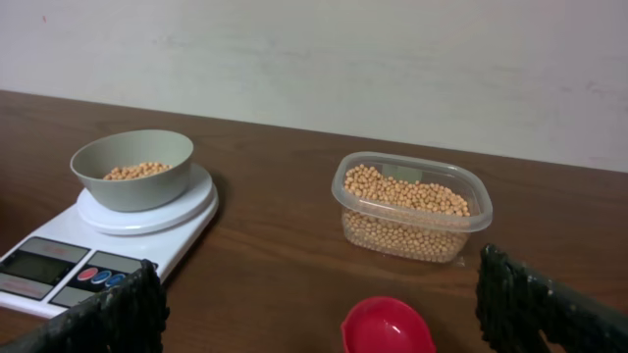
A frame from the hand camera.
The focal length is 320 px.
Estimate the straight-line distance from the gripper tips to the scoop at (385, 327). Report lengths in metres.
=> About 0.192 metres.
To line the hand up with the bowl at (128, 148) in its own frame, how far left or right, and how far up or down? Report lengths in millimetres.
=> Left 223 millimetres, down 58 millimetres.
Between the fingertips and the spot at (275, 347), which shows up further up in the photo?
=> The fingertips.
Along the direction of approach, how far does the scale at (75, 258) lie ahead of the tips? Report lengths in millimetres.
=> About 161 millimetres.
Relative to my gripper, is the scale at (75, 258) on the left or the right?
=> Left.
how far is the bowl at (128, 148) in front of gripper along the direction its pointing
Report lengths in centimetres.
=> About 28.7 centimetres.
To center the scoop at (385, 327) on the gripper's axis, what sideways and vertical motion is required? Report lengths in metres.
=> Right 0.059 metres, down 0.146 metres.
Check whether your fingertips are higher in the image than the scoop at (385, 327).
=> Yes.
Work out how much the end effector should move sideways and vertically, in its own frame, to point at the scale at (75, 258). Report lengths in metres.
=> Left 0.221 metres, down 0.121 metres.
